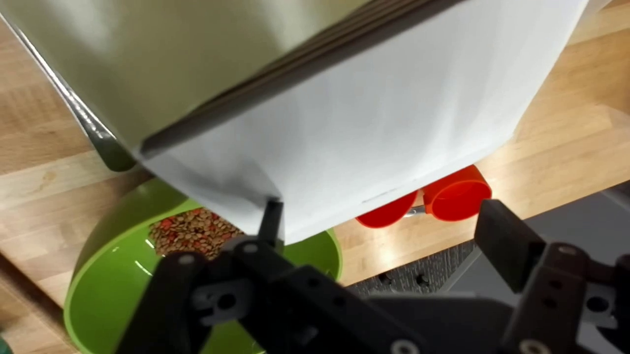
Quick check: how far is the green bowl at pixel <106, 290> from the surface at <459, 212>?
About 0.325 meters
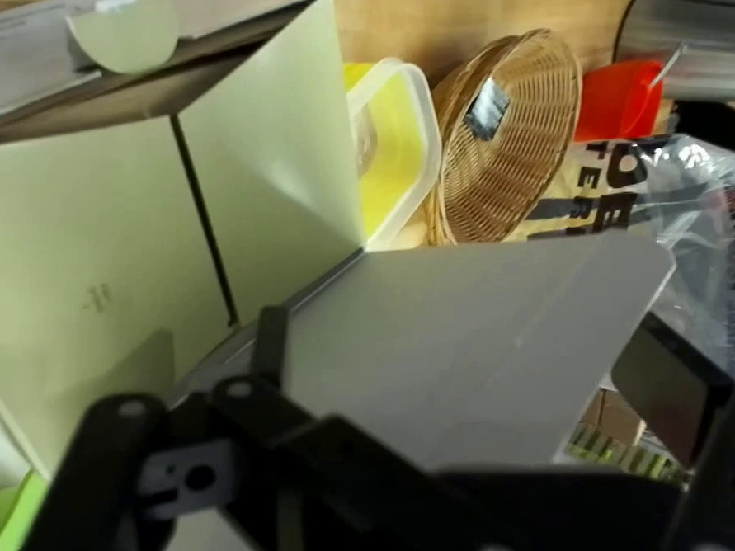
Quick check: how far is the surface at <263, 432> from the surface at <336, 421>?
About 0.013 meters
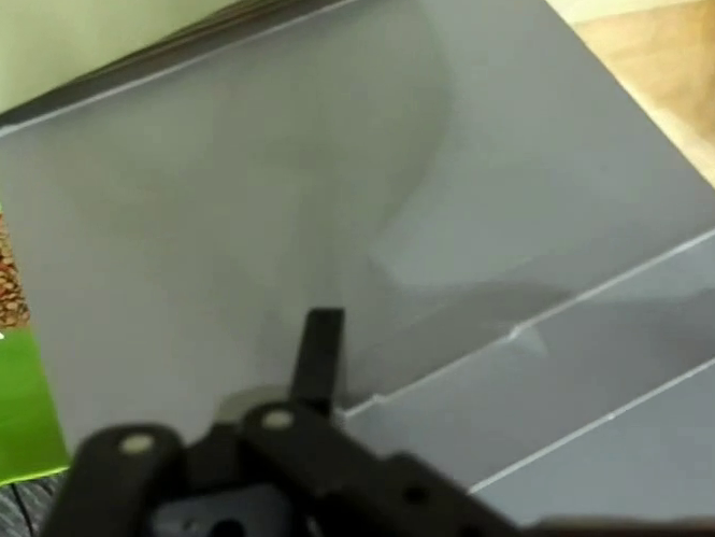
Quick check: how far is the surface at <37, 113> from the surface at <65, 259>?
About 0.047 meters
